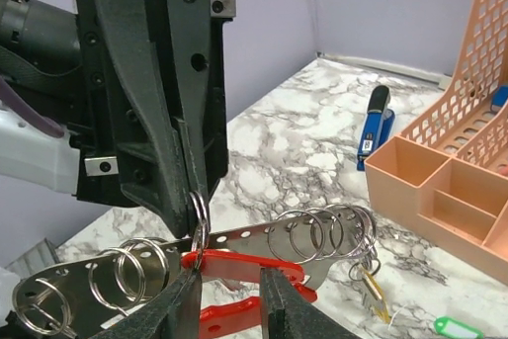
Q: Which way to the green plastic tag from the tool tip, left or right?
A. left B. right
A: B
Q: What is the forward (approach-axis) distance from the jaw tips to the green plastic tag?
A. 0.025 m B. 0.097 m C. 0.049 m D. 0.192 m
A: B
